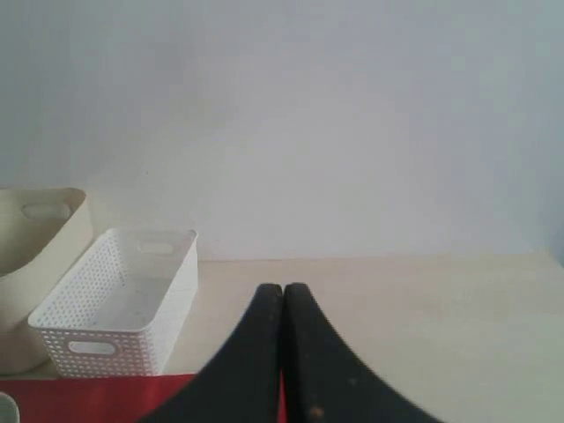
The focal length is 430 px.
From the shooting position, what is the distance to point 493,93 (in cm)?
58.7

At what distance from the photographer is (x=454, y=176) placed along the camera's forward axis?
64.7cm

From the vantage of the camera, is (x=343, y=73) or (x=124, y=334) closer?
(x=124, y=334)

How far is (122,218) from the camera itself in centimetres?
69.4

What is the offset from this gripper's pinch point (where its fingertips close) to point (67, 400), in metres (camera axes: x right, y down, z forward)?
(-0.236, 0.194, 0.364)

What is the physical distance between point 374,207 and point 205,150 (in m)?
0.27

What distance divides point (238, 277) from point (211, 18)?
379 millimetres

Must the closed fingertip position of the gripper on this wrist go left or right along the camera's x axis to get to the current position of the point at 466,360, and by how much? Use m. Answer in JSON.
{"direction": "right", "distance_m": 0.221}

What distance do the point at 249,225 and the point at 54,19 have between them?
1.265ft

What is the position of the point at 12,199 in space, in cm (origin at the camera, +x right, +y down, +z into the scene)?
(-41.0, 0.8, 67.2)

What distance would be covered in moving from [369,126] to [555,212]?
0.33m

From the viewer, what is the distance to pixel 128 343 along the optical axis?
0.48 m

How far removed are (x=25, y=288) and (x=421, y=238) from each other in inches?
21.86

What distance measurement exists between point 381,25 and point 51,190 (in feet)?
1.75

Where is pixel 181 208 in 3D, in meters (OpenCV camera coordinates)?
(-0.155, 0.022, 0.684)

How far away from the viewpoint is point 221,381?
0.07 m

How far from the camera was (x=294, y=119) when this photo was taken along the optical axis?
61.0 cm

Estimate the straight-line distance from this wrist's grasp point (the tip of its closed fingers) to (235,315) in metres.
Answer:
0.51

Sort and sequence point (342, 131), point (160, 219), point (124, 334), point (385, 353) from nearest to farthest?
point (124, 334) < point (385, 353) < point (342, 131) < point (160, 219)

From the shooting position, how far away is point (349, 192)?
66.3 centimetres

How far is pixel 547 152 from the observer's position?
2.051 ft

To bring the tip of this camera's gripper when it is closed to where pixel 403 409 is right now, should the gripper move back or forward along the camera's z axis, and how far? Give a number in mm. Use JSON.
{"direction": "back", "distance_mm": 56}

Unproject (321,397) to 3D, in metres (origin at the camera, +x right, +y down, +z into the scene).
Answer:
(0.006, 0.031, 0.067)

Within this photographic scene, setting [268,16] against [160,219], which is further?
[160,219]

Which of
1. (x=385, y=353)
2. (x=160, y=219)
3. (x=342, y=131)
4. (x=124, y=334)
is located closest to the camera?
(x=124, y=334)

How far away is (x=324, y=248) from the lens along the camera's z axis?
2.344ft

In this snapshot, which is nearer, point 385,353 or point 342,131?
point 385,353
